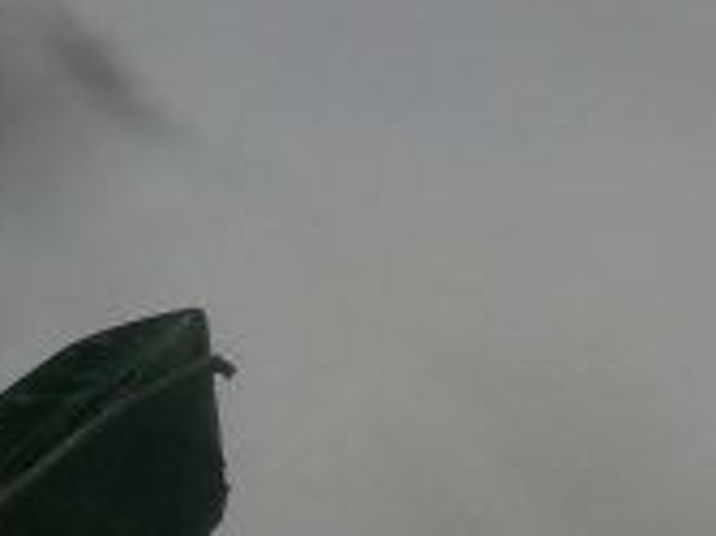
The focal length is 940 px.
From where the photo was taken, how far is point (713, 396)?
0.798ft

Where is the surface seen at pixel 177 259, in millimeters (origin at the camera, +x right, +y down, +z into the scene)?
(-56, -3, 325)

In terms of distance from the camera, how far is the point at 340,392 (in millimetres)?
271

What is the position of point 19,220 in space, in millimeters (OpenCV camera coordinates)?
(-112, -16, 354)

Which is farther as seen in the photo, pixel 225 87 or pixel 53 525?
pixel 225 87

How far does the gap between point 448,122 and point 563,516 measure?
0.581 ft

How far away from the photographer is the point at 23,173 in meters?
0.38

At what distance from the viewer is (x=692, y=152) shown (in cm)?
32.2

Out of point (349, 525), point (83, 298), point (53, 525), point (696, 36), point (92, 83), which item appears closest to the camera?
point (53, 525)

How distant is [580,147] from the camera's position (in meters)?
0.33

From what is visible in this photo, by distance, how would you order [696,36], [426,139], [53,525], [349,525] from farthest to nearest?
[696,36] > [426,139] > [349,525] > [53,525]

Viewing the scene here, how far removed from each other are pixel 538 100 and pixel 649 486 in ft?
0.59

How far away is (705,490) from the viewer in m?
0.22

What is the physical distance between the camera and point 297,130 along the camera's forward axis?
0.37 m

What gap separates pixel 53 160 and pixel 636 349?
0.759 ft

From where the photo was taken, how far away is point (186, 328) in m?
0.09

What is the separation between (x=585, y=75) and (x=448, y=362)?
0.16 m

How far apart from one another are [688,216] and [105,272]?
0.628 feet

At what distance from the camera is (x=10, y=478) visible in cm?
6.8

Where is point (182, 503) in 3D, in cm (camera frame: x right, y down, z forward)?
(-1.4, 2.0, 8.4)

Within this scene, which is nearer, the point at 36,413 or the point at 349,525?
the point at 36,413

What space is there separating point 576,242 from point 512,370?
0.06 metres

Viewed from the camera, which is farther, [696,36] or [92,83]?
[92,83]
